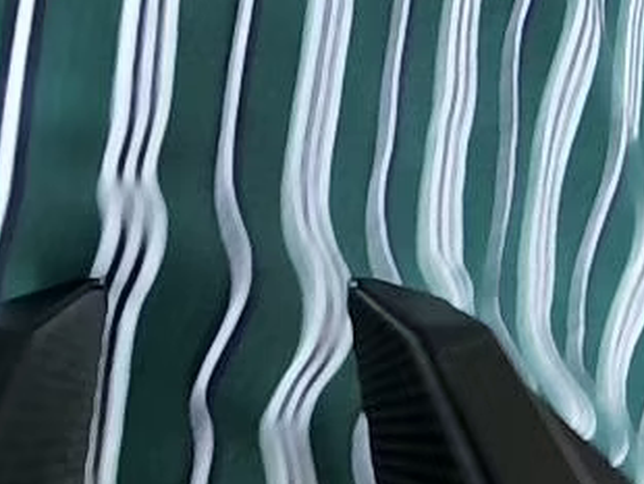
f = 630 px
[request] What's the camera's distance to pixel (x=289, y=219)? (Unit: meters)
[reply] 0.124 m, roughly.
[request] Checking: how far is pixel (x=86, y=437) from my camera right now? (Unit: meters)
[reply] Pixel (x=86, y=437) sits about 0.084 m away.
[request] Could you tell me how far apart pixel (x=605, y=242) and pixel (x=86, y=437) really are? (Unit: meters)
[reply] About 0.155 m, straight-line.
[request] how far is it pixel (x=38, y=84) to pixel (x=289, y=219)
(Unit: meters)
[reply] approx 0.052 m
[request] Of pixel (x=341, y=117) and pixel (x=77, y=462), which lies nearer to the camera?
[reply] Pixel (x=77, y=462) is closest.
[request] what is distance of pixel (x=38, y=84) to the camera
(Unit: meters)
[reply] Its depth is about 0.095 m.
